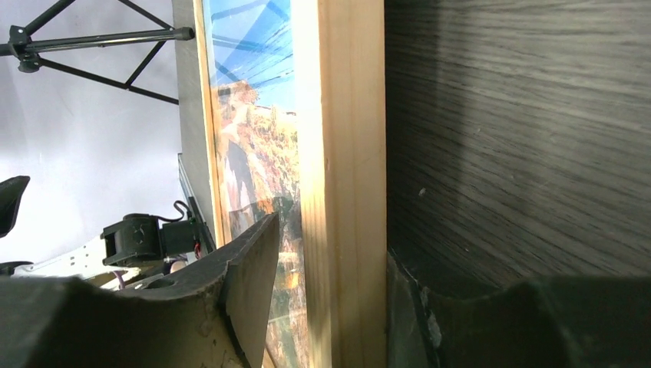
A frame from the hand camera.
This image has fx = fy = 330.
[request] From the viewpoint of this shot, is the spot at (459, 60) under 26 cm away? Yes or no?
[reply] Yes.
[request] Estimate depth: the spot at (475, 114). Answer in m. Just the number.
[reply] 0.102
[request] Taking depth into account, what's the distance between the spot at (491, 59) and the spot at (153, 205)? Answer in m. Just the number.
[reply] 0.954
